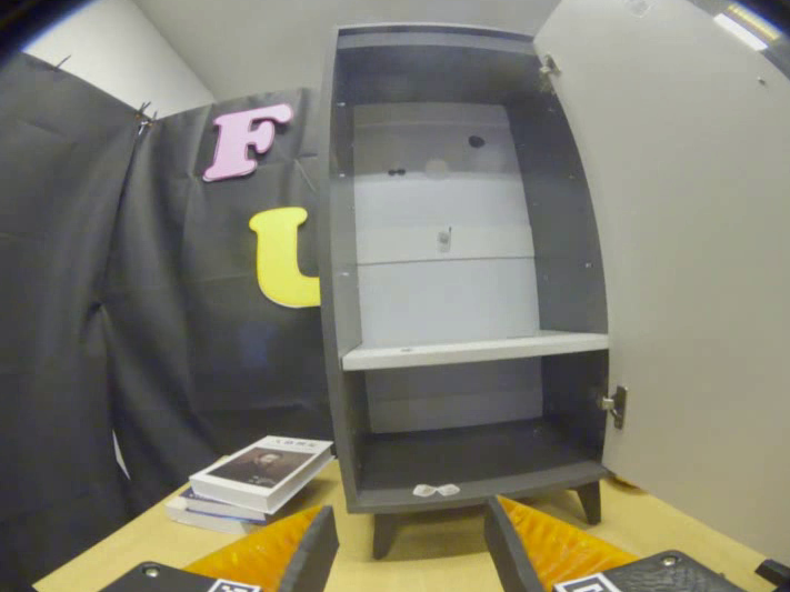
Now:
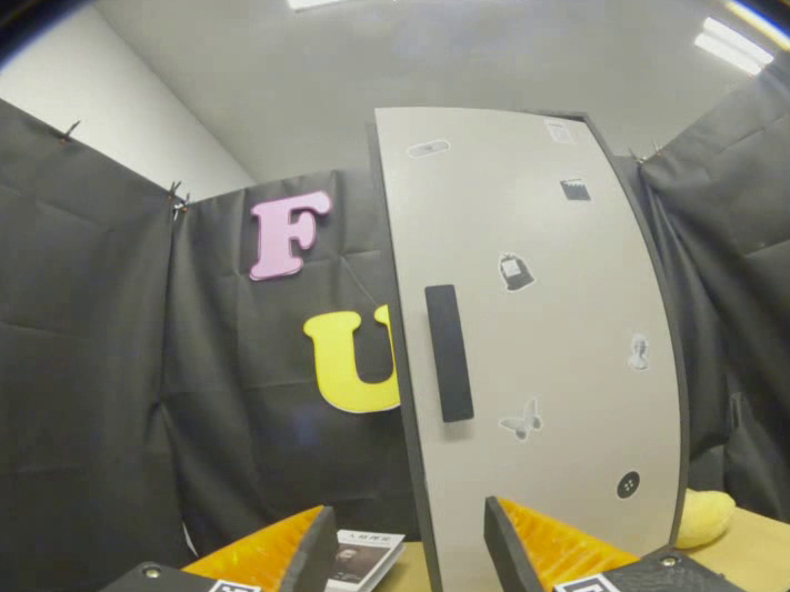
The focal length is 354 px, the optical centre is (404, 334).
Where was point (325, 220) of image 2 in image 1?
[284, 128]
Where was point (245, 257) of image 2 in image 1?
[201, 161]
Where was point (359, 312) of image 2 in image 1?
[306, 208]
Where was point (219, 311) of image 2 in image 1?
[168, 211]
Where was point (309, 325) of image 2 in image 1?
[255, 220]
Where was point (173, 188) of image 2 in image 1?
[143, 107]
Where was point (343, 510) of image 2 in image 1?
[275, 417]
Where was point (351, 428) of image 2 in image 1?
[287, 325]
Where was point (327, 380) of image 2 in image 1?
[267, 273]
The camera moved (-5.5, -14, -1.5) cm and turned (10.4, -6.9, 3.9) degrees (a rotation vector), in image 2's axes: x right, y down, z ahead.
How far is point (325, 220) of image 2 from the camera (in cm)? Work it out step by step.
Same point in image 1: (284, 128)
Lens distortion: too large to triangulate
Depth by eye ≈ 114.8 cm
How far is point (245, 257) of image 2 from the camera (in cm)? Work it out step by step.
Same point in image 1: (201, 161)
Lens distortion: too large to triangulate
Depth by eye ≈ 111.5 cm
